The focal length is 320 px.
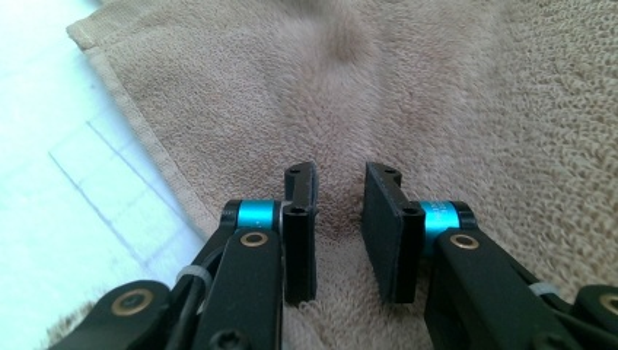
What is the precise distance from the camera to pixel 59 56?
15.9 cm

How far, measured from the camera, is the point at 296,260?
77mm

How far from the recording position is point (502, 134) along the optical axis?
0.361ft

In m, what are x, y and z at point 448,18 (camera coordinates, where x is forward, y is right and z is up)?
(0.152, 0.068, 0.075)

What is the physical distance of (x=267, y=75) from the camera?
13.6cm

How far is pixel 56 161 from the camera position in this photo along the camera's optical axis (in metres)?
0.132

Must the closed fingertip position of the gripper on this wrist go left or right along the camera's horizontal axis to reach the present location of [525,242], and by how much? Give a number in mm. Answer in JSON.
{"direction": "right", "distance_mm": 52}

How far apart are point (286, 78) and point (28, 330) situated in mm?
128

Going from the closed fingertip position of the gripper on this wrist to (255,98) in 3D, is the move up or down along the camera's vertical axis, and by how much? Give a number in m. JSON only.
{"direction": "up", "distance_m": 0.038}

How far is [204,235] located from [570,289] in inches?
4.22

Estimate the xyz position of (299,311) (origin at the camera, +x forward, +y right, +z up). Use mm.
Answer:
(84, -2, -37)

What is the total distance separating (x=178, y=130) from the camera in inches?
4.74

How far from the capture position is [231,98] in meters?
0.130

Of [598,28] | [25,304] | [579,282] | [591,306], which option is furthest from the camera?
[598,28]

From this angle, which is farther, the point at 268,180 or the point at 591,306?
the point at 268,180

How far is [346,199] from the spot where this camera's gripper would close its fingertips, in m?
0.013

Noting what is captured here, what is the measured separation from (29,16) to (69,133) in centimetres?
9.1

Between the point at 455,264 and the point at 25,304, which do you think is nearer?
the point at 455,264

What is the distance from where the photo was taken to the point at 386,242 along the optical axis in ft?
0.257

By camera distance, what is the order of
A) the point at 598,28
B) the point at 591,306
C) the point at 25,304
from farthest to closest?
the point at 598,28 → the point at 25,304 → the point at 591,306

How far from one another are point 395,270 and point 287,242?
0.087ft

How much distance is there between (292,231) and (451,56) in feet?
0.365

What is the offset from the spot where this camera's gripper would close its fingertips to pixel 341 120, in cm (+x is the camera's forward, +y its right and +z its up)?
(0.8, 0.2, 2.7)

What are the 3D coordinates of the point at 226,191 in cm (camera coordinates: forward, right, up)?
(10.4, -2.7, -0.6)

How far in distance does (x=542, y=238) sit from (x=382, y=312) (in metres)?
0.052

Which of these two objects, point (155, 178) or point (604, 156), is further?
point (155, 178)

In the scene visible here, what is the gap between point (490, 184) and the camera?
0.099 m
